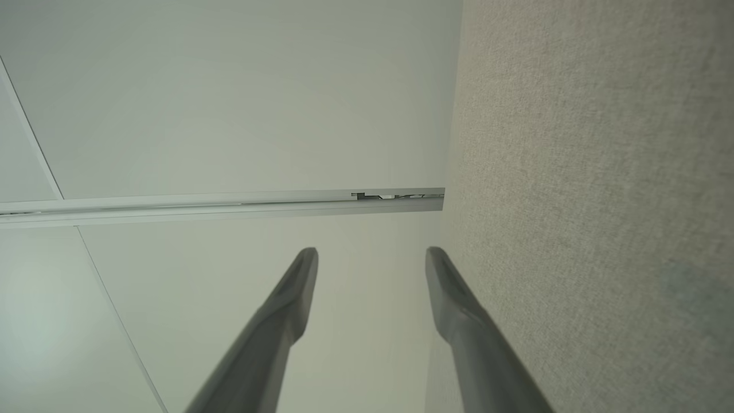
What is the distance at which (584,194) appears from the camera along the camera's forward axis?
5.63 inches

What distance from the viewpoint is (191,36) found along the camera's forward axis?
0.574 meters

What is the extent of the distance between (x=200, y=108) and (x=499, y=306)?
713 mm

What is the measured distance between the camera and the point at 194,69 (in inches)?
23.58

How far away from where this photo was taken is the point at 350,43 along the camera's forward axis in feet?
1.952

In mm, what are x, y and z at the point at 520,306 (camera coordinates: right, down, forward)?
(107, 53, 197)

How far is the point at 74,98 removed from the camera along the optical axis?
0.573 meters

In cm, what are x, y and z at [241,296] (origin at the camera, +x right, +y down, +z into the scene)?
(-35.1, 18.3, 78.4)

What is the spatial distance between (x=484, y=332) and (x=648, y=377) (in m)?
0.099

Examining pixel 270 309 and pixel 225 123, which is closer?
pixel 270 309

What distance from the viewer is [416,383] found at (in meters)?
0.997

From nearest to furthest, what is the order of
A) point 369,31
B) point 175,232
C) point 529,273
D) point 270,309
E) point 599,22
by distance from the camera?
point 270,309 < point 599,22 < point 529,273 < point 369,31 < point 175,232

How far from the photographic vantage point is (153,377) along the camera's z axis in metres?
0.848

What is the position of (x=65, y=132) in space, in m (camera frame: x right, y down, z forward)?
(-0.675, -0.220, 0.596)

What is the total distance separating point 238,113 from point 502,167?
616 millimetres

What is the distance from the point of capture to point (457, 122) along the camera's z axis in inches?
13.46

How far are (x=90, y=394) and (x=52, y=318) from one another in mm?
292

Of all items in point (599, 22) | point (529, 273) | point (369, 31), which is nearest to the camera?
point (599, 22)

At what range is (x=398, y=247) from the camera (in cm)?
75.5

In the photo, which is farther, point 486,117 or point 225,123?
point 225,123

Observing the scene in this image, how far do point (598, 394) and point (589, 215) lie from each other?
8.8 centimetres

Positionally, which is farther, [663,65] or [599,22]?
[599,22]

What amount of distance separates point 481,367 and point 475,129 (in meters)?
0.265
